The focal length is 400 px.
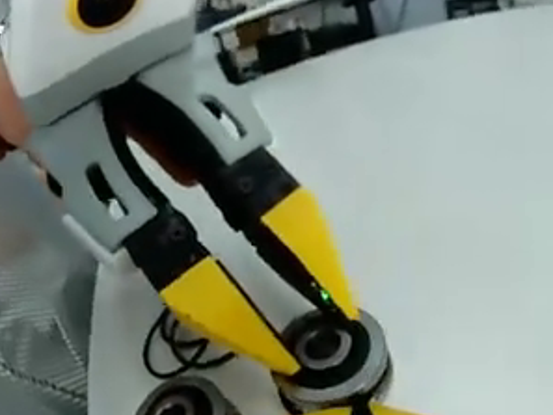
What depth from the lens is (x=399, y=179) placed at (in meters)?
0.233

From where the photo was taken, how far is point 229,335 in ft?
0.384

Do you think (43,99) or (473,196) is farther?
(473,196)

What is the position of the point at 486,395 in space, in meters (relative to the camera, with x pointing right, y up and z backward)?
(0.067, -0.063, -0.106)

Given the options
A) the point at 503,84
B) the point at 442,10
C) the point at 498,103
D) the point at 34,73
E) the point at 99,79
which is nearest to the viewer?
the point at 34,73

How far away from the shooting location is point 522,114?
0.839ft

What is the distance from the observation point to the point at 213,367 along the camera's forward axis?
0.160m

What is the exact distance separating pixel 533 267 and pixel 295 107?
0.326m

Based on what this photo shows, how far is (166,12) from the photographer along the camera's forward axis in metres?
0.122

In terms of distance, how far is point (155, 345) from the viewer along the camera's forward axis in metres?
0.185

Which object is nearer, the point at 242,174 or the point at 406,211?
the point at 242,174

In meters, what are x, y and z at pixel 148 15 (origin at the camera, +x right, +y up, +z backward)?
(-0.046, 0.063, -0.118)

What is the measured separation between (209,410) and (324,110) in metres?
0.317

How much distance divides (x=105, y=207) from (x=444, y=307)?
5.22 inches

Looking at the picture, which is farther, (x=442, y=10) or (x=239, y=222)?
(x=442, y=10)

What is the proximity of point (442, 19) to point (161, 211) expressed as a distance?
6.892 ft

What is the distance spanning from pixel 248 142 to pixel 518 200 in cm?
14.3

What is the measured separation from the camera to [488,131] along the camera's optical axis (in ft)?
0.821

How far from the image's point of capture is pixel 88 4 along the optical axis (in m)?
0.100

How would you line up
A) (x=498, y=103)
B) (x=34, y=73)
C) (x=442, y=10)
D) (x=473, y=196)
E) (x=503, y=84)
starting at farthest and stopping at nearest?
(x=442, y=10), (x=503, y=84), (x=498, y=103), (x=473, y=196), (x=34, y=73)

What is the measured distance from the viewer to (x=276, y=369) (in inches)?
4.71

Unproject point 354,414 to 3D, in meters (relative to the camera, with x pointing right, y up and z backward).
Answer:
(0.020, -0.059, -0.100)

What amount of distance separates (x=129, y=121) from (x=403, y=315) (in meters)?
0.145
